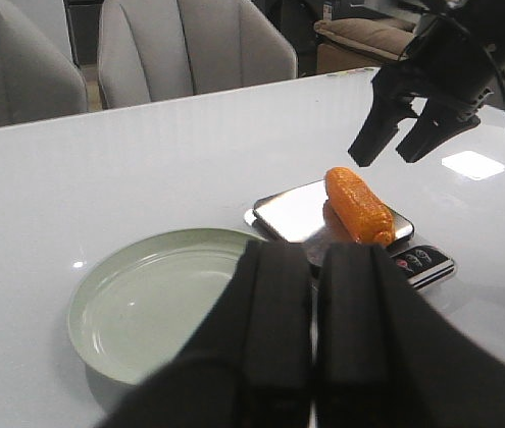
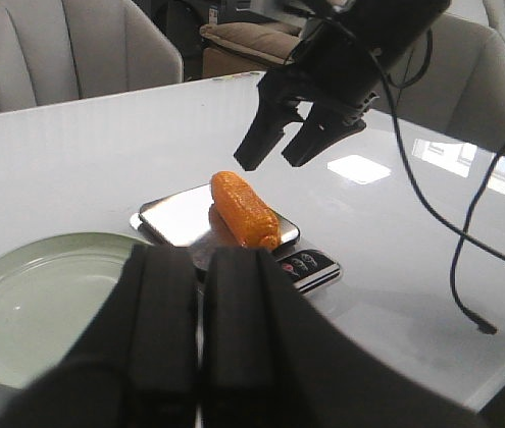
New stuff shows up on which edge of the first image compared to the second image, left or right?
Left.
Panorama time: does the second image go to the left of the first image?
No.
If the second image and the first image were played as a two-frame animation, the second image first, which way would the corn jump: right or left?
Right.
